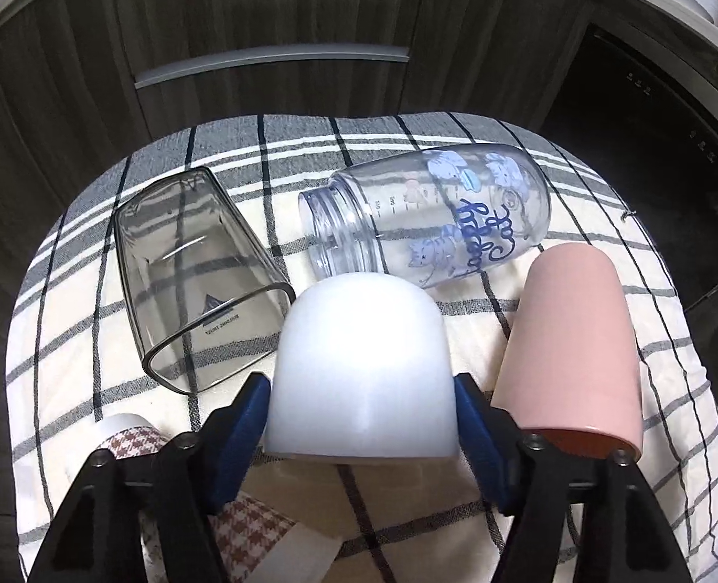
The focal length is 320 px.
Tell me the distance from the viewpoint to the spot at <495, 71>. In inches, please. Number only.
23.0
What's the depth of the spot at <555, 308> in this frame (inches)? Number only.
4.6
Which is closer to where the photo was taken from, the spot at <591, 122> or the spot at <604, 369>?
spot at <604, 369>
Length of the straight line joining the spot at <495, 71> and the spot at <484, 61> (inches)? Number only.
1.8
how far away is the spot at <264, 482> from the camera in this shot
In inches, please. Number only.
4.7
